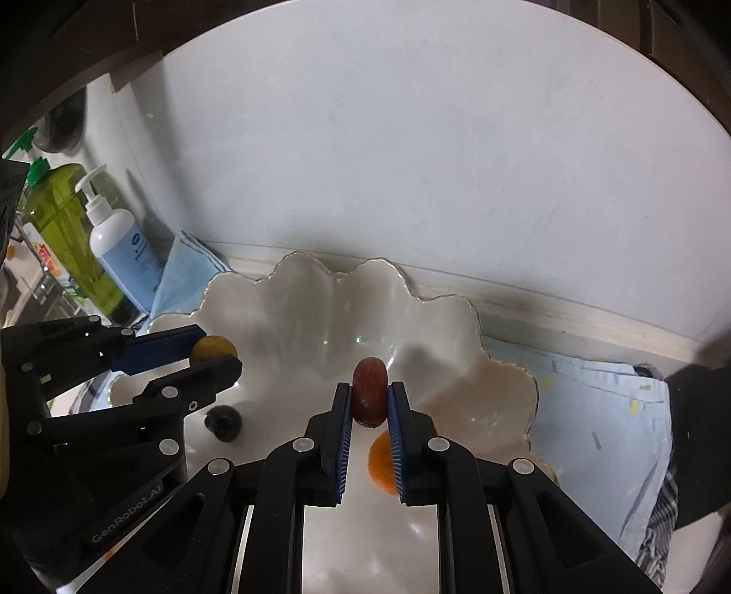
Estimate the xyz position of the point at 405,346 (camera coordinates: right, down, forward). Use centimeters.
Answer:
(2.4, 2.2, 18.8)

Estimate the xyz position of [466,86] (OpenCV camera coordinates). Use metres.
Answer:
(0.045, -0.107, 0.094)

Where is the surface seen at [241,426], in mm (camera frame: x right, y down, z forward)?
(-95, 84, 184)

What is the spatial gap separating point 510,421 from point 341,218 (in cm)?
16.5

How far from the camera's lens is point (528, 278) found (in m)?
0.177

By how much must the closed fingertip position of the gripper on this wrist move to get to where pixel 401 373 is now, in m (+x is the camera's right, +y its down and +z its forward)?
(0.021, 0.005, 0.061)

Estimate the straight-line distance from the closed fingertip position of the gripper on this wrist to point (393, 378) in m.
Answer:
0.067

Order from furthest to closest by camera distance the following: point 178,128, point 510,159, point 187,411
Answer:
1. point 178,128
2. point 510,159
3. point 187,411

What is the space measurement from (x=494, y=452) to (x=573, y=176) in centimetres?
15.8

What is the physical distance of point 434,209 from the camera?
6.26 inches

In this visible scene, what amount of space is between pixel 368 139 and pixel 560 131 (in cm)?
10.3

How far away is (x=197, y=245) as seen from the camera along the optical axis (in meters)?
0.230

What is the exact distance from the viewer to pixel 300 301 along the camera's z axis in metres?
0.205

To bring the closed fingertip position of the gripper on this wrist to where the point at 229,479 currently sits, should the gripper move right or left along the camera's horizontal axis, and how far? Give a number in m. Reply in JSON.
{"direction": "left", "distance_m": 0.039}

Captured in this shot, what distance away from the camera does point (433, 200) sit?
154 millimetres

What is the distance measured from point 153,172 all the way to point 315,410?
255 millimetres

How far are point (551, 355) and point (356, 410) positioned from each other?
18.3 centimetres

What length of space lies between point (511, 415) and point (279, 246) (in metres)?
0.208

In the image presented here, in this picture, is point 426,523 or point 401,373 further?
point 401,373

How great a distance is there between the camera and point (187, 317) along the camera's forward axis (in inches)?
7.17

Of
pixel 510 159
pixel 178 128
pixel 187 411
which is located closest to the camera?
pixel 187 411

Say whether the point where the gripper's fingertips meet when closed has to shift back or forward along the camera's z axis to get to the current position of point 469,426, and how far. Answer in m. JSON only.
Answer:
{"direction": "forward", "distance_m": 0.022}

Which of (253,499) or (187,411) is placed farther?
(187,411)

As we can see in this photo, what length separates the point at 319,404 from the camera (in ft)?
0.642

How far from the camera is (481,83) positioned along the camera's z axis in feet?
0.295

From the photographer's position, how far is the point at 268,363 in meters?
0.210

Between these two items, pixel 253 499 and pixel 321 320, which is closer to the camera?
pixel 253 499
